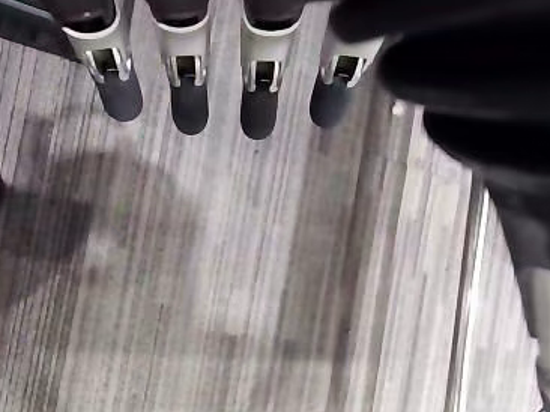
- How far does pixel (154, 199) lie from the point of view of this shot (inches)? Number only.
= 24.4
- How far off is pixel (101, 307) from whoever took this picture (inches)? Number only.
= 22.9
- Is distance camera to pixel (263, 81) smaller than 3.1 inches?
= No.
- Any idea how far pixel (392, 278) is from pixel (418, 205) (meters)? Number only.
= 0.147
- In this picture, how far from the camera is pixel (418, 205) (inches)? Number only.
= 34.4
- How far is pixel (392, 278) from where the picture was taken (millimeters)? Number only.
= 841
